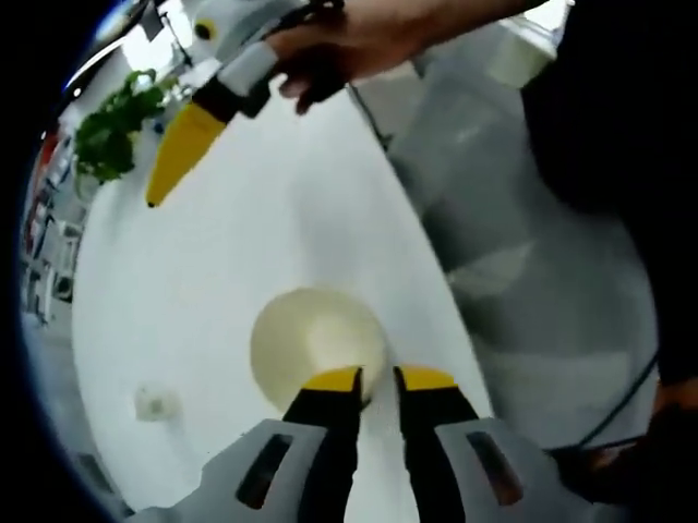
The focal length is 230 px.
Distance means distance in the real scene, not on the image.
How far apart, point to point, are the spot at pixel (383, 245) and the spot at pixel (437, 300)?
82 mm
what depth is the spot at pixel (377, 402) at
201 mm
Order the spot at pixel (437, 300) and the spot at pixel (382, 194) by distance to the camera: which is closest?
the spot at pixel (437, 300)
